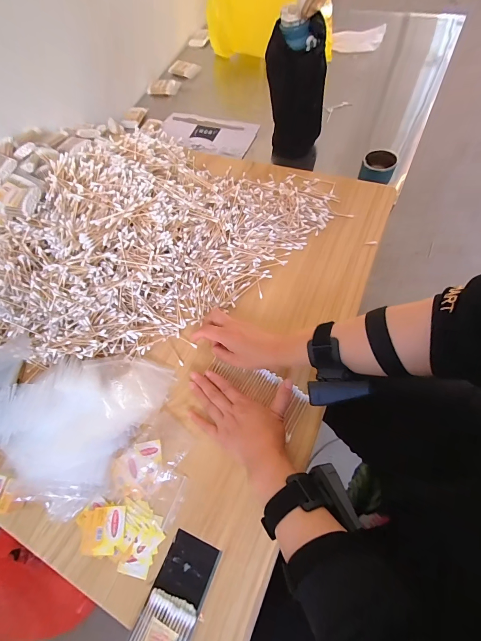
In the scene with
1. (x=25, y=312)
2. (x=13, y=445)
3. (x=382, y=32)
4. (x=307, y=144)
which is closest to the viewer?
(x=13, y=445)

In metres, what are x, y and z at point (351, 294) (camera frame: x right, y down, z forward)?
(0.185, -0.041, 0.508)

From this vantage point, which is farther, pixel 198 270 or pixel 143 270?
pixel 198 270

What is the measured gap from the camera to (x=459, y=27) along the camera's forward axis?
96.6cm

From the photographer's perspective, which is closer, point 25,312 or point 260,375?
point 260,375

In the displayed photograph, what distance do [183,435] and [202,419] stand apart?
0.111ft

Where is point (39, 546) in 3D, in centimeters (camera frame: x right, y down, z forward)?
(-26.2, 29.6, 34.1)

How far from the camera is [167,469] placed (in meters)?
0.37

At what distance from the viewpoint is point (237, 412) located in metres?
0.38

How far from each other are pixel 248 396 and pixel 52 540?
31.9 cm

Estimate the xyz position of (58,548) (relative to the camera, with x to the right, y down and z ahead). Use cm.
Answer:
(-23.4, 29.4, 33.9)

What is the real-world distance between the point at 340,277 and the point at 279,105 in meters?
0.43

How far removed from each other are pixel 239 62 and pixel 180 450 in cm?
118.9

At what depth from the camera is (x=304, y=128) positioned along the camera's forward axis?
0.71 m

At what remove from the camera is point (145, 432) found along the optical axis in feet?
1.29

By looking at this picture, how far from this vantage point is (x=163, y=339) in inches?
18.29

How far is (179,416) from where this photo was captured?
413 millimetres

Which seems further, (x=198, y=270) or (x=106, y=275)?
(x=198, y=270)

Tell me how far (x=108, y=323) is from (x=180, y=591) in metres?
0.37

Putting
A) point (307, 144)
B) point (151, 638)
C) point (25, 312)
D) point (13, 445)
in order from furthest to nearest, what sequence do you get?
point (307, 144)
point (25, 312)
point (13, 445)
point (151, 638)

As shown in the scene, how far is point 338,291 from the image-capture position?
1.674 feet

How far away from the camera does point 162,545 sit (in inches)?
13.23

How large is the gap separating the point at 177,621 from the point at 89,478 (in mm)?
190
